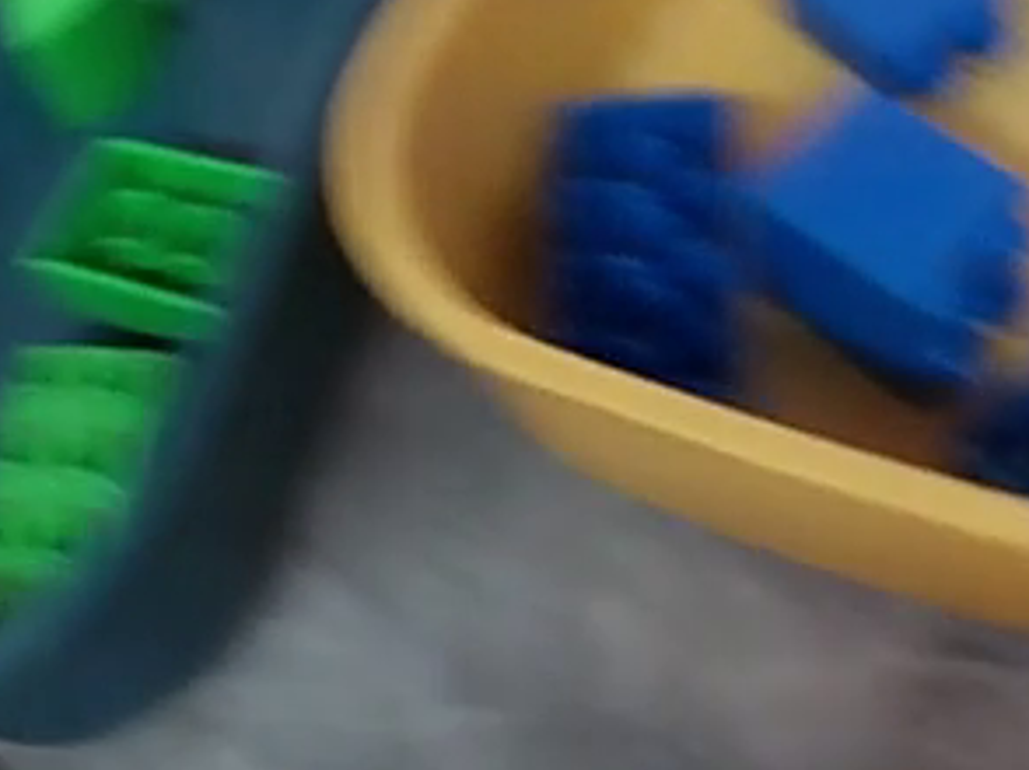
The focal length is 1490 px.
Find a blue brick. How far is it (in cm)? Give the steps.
Pixel: (887, 239)
Opposite edges: (774, 161), (1007, 316)
Size in pixels = sqrt((1007 - 774)^2 + (316 - 161)^2) = 280 px
Physical size: about 4.7 cm
Distance from the camera = focal length * physical size / size in pixels = 1490 * 4.7 / 280 = 25.0 cm
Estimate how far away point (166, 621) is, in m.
0.23
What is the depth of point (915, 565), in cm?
21.3
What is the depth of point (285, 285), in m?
0.23
